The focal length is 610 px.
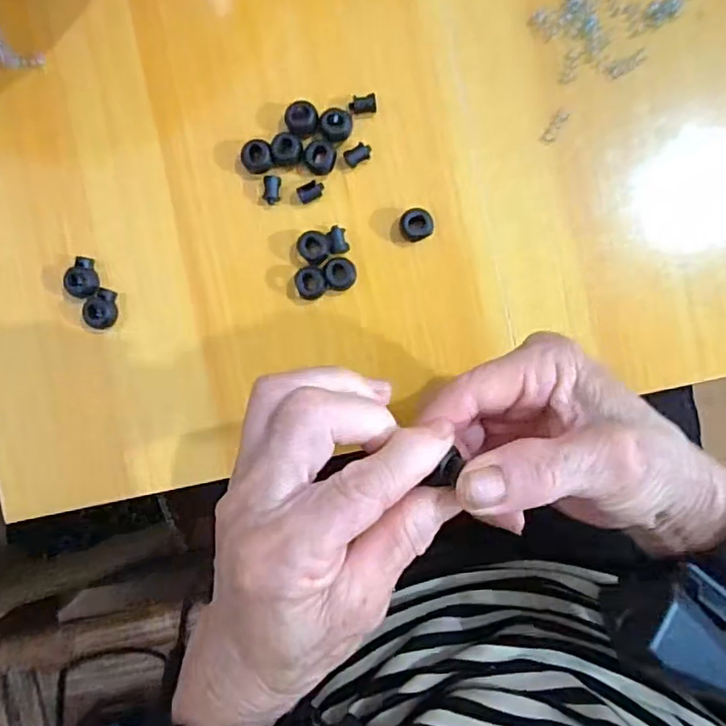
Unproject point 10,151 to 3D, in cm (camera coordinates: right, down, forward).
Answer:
(-19.8, -11.9, 34.2)

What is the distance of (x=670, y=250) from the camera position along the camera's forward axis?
0.323 m

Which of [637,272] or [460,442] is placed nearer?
[460,442]

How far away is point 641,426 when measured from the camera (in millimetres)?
225

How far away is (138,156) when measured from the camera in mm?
338

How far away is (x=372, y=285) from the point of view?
33.0 cm

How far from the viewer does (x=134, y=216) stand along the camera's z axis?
33.9 cm

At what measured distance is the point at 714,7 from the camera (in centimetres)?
32.1

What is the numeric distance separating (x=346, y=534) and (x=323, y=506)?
0.46 inches

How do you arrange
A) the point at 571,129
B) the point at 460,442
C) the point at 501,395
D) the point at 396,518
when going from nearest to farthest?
the point at 396,518
the point at 501,395
the point at 460,442
the point at 571,129

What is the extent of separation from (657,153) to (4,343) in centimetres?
37.2

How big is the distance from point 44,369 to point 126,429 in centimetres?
5.7

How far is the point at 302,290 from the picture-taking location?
32.2cm

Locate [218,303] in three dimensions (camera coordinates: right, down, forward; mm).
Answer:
(-79, -33, 335)

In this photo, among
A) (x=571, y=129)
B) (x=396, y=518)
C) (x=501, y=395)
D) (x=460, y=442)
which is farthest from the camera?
(x=571, y=129)

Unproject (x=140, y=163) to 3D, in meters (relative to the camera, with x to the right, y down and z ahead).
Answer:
(-0.124, -0.111, 0.339)

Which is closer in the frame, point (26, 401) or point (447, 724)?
point (447, 724)

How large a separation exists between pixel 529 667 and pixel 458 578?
7.7cm

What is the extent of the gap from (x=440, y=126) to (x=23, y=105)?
0.234 metres

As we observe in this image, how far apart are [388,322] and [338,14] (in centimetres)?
17.2

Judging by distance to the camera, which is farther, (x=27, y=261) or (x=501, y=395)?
(x=27, y=261)

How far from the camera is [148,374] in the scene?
1.113 feet

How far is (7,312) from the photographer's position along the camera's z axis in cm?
34.0
